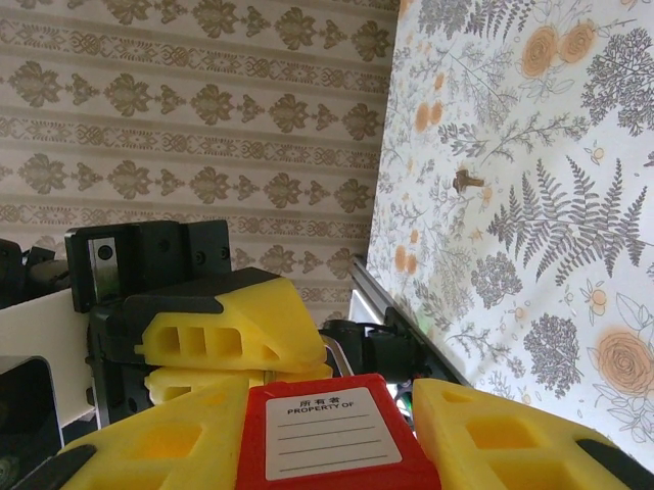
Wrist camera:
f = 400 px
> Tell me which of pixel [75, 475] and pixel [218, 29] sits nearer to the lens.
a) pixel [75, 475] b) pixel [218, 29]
a)
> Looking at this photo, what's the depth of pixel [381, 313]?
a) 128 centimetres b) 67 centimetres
b)
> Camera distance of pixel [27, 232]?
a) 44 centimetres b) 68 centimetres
b)
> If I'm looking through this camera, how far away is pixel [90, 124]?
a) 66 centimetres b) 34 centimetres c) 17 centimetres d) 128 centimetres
a)
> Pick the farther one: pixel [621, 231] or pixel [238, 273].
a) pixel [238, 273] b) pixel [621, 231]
b)
